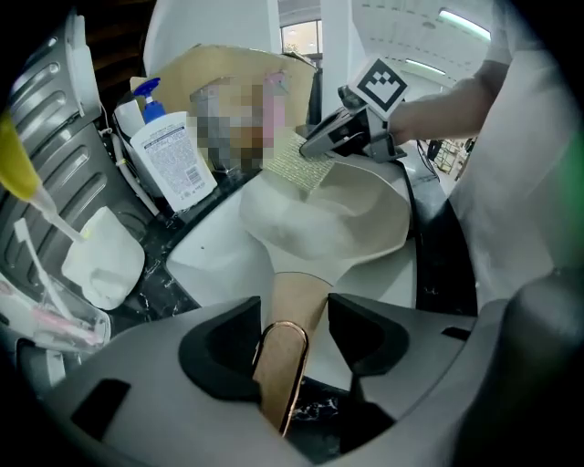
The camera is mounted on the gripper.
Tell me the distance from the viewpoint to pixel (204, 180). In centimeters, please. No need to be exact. 20
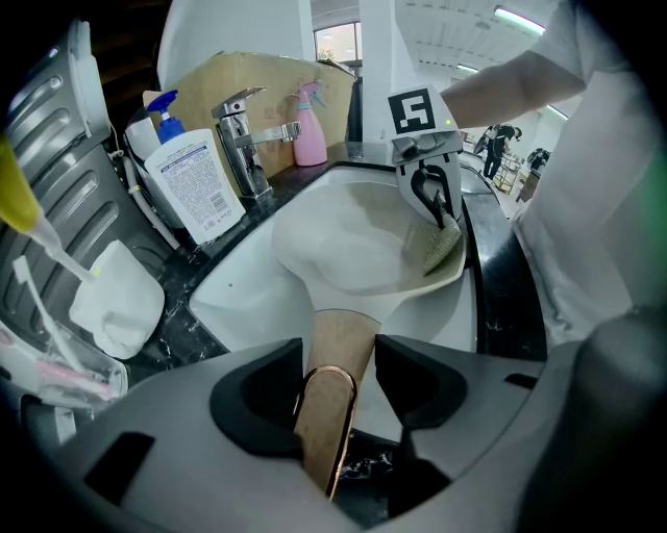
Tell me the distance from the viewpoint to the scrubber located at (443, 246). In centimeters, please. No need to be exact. 19
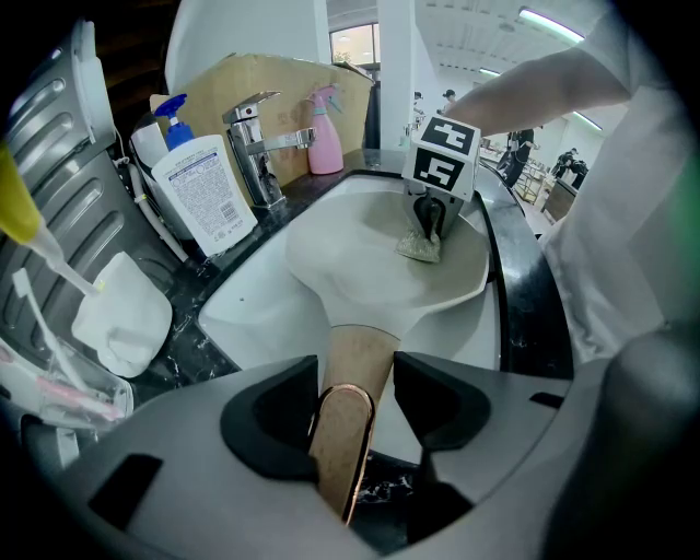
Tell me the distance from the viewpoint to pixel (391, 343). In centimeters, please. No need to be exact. 11
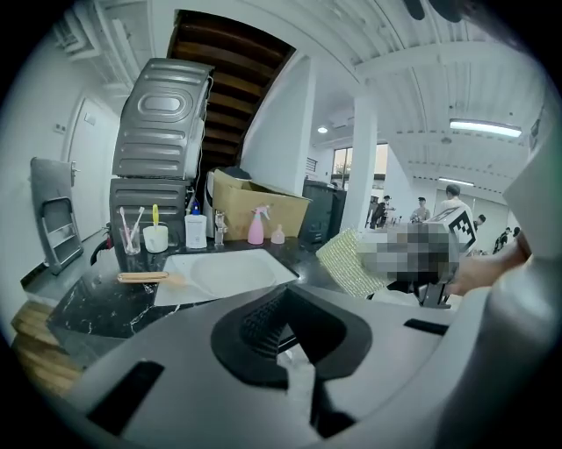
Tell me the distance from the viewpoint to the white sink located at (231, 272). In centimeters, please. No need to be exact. 44
